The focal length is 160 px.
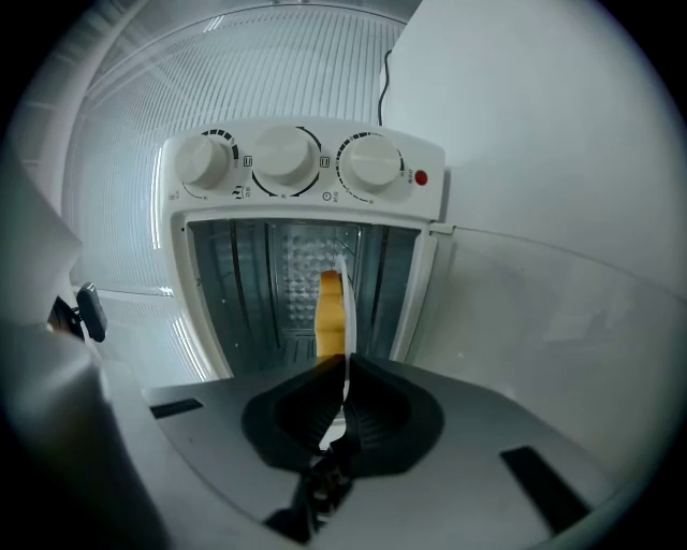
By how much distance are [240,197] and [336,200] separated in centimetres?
7.0

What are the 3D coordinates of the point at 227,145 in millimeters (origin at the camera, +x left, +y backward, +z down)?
(85, -82, -93)

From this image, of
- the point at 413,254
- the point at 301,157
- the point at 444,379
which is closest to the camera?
the point at 444,379

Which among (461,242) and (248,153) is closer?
(248,153)

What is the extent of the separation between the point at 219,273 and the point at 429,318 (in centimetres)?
24.1

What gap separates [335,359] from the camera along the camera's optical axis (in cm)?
9.5

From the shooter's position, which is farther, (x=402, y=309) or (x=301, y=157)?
(x=402, y=309)

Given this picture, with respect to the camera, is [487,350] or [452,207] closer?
[487,350]

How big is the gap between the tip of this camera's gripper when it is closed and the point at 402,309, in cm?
10.2

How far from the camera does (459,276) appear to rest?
0.130 m

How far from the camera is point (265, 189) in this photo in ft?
0.327

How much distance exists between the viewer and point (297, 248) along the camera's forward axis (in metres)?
0.370

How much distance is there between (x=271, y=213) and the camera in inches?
4.37

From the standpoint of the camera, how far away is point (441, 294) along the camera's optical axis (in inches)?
5.88

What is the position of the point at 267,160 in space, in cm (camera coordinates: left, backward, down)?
(4.9, -8.4, -7.2)

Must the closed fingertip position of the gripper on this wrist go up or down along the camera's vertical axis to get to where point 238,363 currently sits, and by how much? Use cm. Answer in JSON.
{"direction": "down", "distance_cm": 7.3}

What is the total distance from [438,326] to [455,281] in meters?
0.051

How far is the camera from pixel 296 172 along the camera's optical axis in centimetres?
9.1

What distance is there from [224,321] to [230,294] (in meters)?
0.034

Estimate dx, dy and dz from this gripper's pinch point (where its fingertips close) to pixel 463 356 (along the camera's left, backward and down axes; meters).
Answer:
(-0.112, -0.010, 0.019)

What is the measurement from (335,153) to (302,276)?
12.86 inches

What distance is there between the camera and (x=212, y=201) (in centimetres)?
9.5

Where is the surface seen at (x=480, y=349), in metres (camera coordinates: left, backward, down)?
(-0.108, -0.101, 0.060)

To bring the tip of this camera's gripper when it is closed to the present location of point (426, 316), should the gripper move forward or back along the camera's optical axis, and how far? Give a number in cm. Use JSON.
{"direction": "forward", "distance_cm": 5.7}

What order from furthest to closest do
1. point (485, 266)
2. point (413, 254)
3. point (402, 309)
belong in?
point (402, 309) > point (413, 254) > point (485, 266)

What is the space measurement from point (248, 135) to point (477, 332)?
9.08 inches

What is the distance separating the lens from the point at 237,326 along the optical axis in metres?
0.195
